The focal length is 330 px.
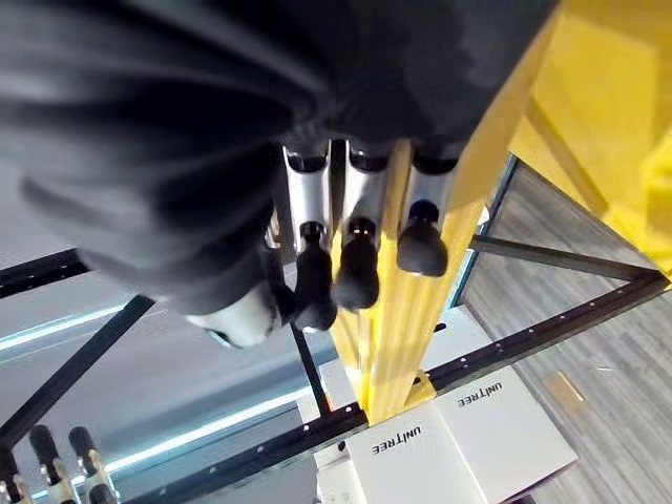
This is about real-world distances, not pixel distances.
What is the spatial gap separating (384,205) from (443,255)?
2.3 centimetres

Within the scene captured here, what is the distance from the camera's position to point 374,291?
0.09m

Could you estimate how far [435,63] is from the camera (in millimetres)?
69

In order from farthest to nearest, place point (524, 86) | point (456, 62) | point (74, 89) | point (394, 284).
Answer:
point (394, 284) → point (524, 86) → point (456, 62) → point (74, 89)

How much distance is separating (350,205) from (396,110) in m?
0.03

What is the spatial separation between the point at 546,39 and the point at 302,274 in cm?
9.1

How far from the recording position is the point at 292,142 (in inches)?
3.36

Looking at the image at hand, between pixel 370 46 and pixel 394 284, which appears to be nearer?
pixel 370 46

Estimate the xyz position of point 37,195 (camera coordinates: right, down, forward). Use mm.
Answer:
(-53, -13, 62)

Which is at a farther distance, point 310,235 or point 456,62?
point 310,235

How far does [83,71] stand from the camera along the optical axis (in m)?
0.05

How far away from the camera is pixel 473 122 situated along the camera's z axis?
0.273 ft

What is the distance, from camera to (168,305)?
0.08 m

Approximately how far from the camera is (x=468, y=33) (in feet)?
0.22

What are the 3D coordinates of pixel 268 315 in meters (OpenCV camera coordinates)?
(-0.015, 0.014, 0.095)

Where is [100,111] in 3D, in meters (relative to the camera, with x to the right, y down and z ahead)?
(-0.032, -0.023, 0.049)

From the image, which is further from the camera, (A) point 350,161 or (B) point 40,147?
(A) point 350,161

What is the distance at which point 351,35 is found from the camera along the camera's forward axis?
60mm

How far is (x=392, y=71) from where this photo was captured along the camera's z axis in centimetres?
6.9

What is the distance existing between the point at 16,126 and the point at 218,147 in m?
0.03

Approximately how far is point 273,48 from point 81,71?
1.10 inches

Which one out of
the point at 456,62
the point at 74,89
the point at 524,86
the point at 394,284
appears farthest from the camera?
the point at 394,284

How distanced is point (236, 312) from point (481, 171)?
0.11m
